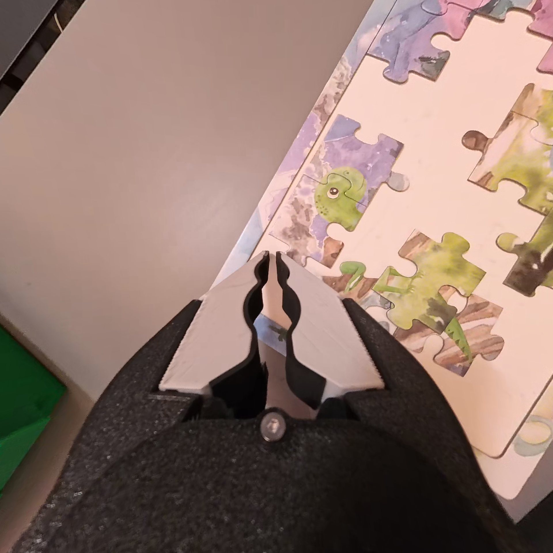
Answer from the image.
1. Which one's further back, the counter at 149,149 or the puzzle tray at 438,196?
The counter is more distant.
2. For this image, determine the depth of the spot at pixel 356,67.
The spot at pixel 356,67 sits about 152 mm away.
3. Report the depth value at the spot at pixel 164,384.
It's roughly 64 mm from the lens.
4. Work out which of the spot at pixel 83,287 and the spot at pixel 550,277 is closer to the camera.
I'd say the spot at pixel 550,277.
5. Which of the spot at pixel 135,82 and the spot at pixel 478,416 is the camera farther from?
I think the spot at pixel 135,82.
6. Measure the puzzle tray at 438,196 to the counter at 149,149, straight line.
Around 201 mm, point to point.
